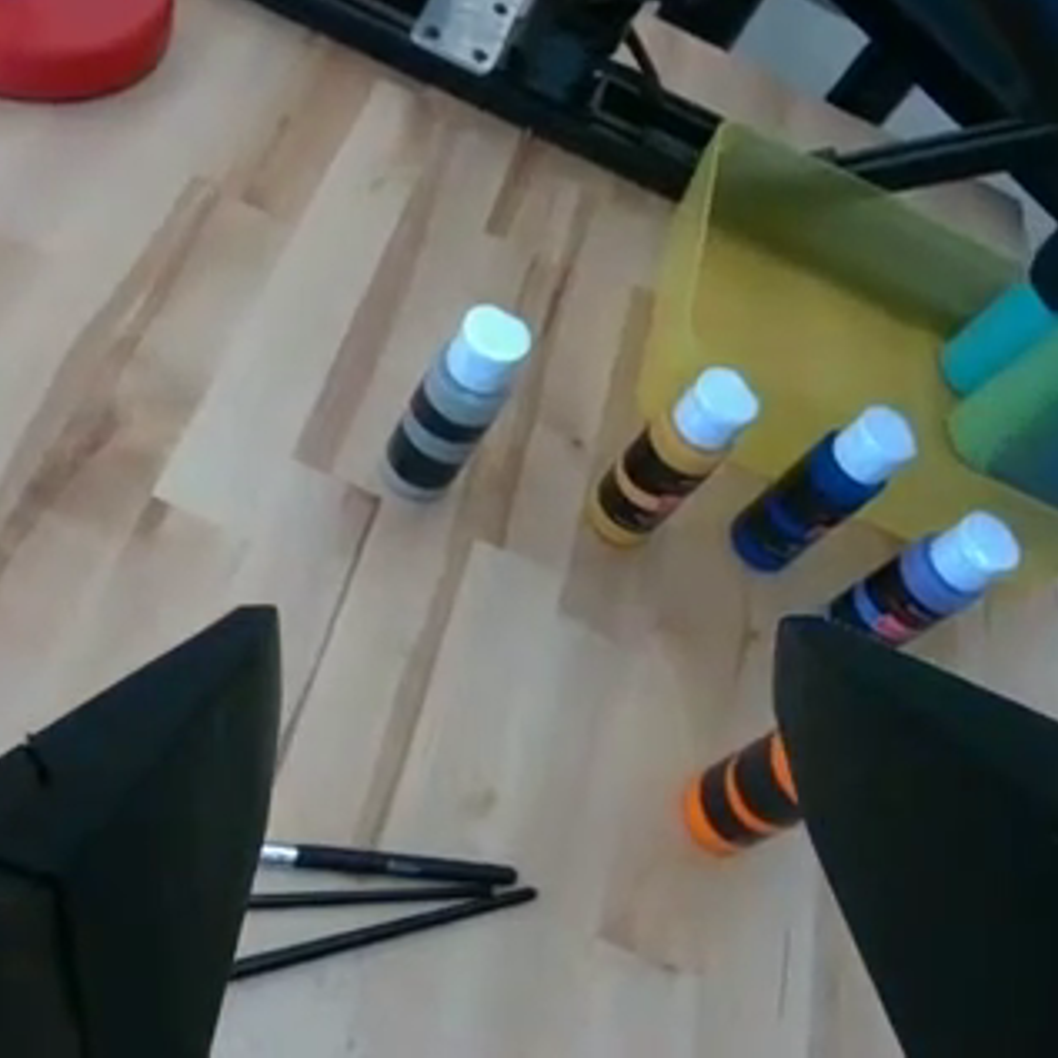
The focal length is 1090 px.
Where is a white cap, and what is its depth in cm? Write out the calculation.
Position in the image: (715, 408)
Opposite edges: (687, 441), (742, 378)
Size in the image = √((742 - 687)² + (441 - 378)²) = 84 px
Actual size ≈ 3.3 cm
Depth = focal length · actual size / size in the image = 1090 · 3.3 / 84 = 42.8 cm
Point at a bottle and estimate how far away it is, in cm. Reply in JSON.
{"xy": [842, 472], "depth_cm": 45.9}
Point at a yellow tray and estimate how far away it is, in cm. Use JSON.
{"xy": [819, 285], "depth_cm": 64.8}
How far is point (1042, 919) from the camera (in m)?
0.07
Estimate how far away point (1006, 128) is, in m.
0.57
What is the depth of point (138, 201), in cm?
51.1
